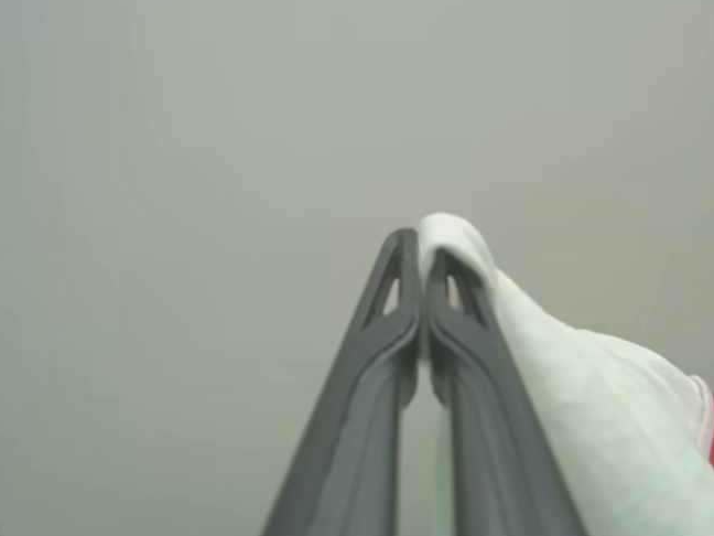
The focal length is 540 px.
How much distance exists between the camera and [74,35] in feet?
1.669

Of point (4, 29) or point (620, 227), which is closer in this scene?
point (4, 29)

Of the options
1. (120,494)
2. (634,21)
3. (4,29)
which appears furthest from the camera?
(120,494)

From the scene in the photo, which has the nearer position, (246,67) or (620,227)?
(246,67)

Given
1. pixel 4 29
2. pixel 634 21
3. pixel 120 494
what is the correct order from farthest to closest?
1. pixel 120 494
2. pixel 634 21
3. pixel 4 29

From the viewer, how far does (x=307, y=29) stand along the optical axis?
525mm

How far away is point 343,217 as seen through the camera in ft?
1.865

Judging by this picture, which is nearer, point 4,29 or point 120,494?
point 4,29

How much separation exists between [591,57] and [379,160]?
26.6cm

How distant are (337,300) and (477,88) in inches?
10.78

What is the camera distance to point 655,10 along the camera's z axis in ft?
1.816

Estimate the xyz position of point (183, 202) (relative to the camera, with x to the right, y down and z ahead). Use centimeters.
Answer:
(-17.3, -6.8, 55.1)

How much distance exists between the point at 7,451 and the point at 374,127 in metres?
0.502

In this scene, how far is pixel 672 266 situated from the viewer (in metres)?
0.621

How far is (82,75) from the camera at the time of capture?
0.517 meters

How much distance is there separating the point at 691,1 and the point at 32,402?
0.838 metres

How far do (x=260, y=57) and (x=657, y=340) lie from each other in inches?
22.18

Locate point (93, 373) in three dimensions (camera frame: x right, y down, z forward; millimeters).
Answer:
(-266, 105, 578)

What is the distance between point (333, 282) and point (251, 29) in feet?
0.894

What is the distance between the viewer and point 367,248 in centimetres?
57.7

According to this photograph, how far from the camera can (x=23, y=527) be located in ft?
1.990

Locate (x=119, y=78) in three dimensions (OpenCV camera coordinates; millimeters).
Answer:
(-230, -184, 521)

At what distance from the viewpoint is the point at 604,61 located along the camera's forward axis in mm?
560
